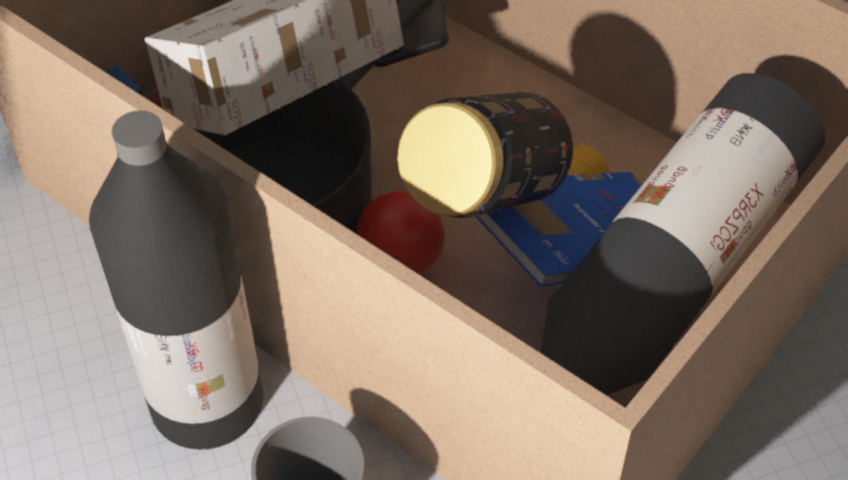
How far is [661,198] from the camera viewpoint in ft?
3.14

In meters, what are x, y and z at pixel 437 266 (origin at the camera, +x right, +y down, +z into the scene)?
(0.011, 0.022, 1.123)

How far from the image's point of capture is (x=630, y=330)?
35.92 inches

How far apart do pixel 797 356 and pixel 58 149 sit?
610mm

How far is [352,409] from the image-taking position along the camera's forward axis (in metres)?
1.04

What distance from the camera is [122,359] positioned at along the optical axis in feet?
3.52

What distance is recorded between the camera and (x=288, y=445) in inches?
36.87

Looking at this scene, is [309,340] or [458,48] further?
[458,48]

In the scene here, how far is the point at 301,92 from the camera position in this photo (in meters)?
1.05

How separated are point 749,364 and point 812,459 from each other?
0.09 meters

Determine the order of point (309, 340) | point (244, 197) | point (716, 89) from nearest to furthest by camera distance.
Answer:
point (244, 197) → point (309, 340) → point (716, 89)

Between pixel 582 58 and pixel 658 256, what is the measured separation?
332mm

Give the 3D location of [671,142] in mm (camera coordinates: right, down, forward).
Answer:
(220, -87, 1205)

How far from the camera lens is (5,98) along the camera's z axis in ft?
3.57

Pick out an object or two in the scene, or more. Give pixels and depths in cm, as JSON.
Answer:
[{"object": "bottle", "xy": [681, 233], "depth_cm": 94.1}, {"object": "box", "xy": [264, 56], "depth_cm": 102.0}]

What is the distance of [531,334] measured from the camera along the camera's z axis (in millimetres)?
1082

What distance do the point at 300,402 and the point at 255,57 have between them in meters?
0.27

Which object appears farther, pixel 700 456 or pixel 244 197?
pixel 700 456
